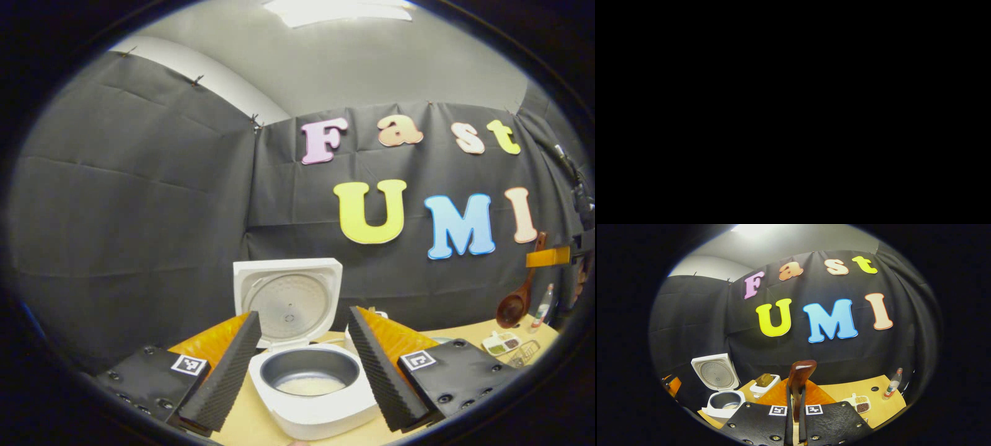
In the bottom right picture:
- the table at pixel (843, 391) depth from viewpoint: 19 in
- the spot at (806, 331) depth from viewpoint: 27 in
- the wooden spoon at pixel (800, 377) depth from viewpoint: 4 in
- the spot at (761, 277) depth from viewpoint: 32 in
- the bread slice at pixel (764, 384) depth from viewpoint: 19 in
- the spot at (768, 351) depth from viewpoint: 32 in
